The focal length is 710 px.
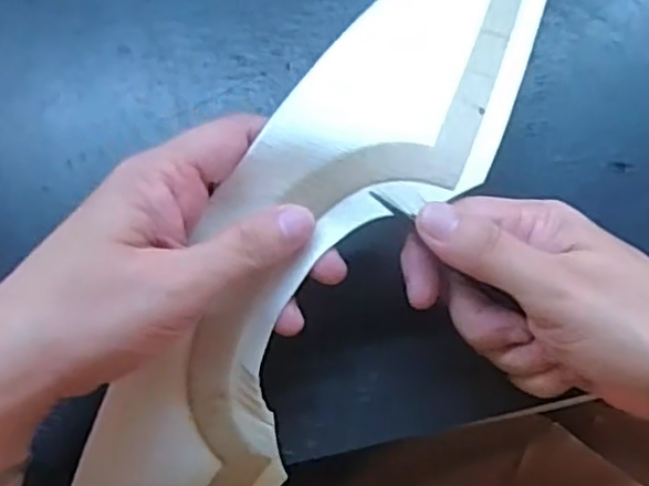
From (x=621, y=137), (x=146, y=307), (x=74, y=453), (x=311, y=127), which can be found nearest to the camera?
(x=146, y=307)

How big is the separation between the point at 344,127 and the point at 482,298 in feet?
0.275

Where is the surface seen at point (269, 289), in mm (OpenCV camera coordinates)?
(-20, 18, 275)

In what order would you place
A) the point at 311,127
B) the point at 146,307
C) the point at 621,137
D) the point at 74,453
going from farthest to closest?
the point at 621,137
the point at 74,453
the point at 311,127
the point at 146,307

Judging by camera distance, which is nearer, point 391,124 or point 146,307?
point 146,307

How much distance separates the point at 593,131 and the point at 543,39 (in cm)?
5.2

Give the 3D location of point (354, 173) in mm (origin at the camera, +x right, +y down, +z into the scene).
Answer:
(12, -26, 267)

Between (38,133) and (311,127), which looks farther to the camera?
(38,133)

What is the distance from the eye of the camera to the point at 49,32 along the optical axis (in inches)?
13.93

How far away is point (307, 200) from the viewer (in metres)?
0.272

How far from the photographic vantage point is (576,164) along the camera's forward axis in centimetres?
32.6

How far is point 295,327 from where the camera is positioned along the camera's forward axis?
0.276m

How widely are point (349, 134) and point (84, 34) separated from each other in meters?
0.162

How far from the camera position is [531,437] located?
399mm

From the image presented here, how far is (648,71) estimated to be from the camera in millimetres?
334

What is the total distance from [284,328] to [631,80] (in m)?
0.206

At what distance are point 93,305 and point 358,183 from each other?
10.2 centimetres

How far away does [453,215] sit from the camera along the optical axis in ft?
0.843

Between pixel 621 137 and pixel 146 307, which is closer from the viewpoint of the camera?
pixel 146 307

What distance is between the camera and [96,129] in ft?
1.124

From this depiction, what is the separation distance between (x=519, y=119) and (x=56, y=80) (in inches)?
8.62

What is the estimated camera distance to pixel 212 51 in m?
0.352

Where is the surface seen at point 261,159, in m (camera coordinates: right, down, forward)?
(-0.022, -0.030, 0.262)
